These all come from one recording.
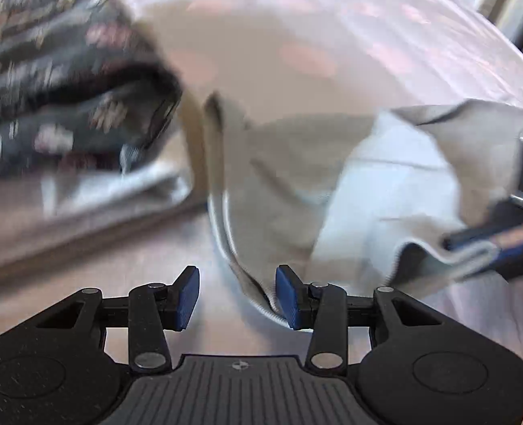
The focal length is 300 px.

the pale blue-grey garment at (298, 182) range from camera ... 20.8 cm
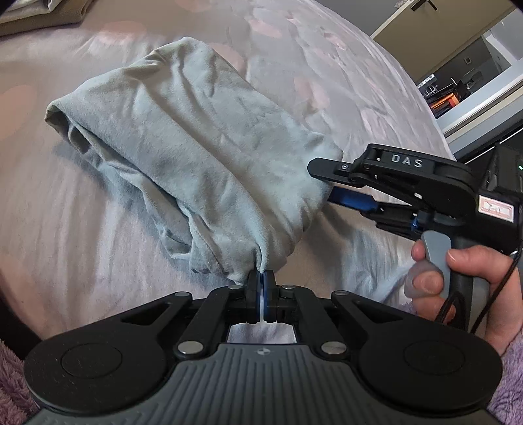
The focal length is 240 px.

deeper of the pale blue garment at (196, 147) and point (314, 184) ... point (314, 184)
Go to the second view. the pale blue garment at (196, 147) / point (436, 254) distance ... 19.8 cm
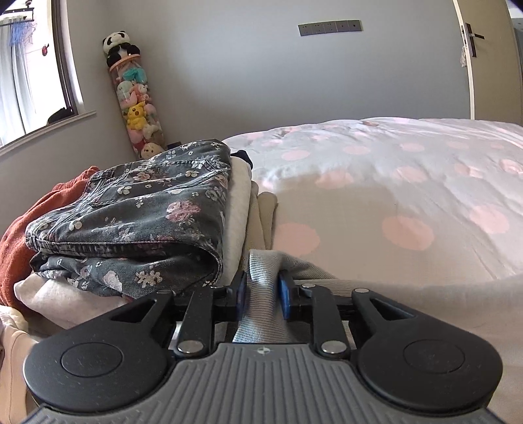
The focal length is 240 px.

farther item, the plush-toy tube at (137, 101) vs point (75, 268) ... the plush-toy tube at (137, 101)
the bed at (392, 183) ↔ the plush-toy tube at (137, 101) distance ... 170.2 cm
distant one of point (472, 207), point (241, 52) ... point (241, 52)
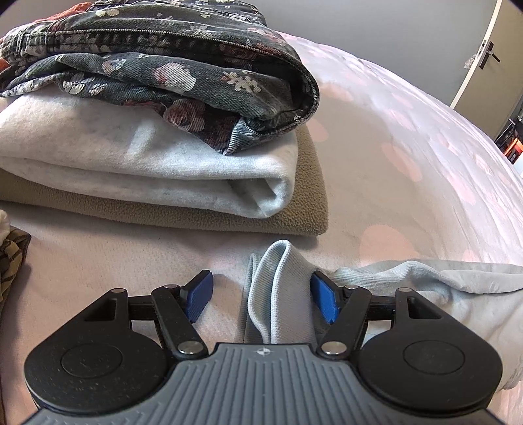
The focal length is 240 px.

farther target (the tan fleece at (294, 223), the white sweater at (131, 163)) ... the tan fleece
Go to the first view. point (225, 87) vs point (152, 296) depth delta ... 18.6 cm
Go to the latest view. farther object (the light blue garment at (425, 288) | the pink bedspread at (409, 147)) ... the pink bedspread
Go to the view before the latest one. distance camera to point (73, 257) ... 16.4 cm
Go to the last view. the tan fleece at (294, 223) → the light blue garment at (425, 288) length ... 12.3 cm
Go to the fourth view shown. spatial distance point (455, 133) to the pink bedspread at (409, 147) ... 39.4 cm
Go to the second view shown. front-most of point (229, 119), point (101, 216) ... point (101, 216)
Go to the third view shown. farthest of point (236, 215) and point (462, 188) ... point (462, 188)
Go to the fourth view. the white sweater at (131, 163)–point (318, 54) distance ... 68.6 cm
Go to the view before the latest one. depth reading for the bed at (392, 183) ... 38.1 cm
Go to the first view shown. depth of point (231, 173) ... 18.6 cm
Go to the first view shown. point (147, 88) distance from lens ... 13.4 cm
